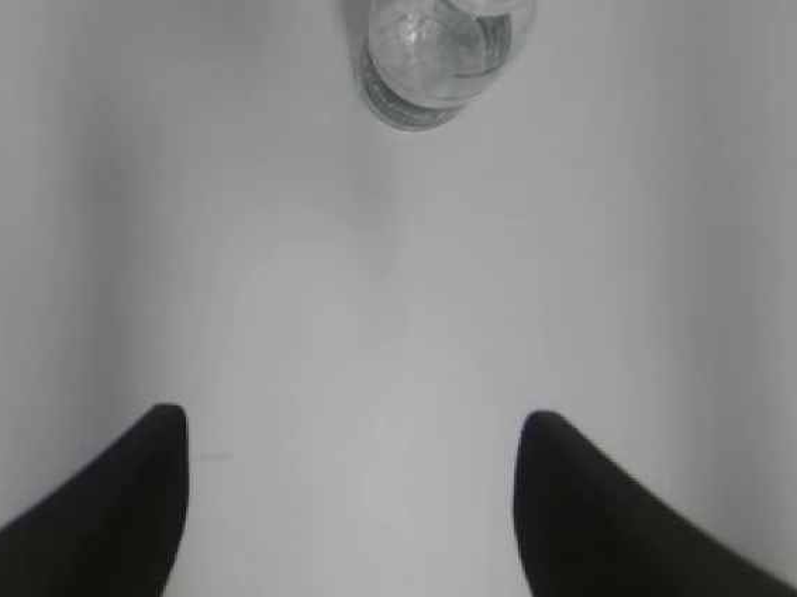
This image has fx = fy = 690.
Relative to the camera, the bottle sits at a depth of 24 centimetres.
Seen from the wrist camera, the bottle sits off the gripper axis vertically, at 7 centimetres up.
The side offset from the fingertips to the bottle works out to 3 centimetres to the right.
